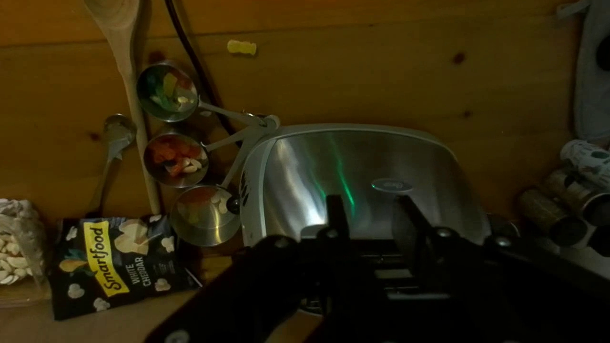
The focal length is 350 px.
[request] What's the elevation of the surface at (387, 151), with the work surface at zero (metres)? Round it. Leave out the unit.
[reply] 0.07
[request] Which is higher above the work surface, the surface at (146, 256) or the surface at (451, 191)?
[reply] surface at (451, 191)
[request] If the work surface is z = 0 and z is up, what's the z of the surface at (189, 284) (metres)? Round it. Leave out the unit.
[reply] 0.06
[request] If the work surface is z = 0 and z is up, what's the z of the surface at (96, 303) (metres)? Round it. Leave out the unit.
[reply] 0.07
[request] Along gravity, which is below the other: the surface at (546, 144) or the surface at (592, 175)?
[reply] surface at (546, 144)
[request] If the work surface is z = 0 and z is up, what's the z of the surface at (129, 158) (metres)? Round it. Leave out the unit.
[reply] 0.00
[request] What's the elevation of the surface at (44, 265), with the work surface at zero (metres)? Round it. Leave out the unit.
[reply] 0.04
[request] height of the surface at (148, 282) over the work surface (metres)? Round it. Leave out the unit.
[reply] 0.06
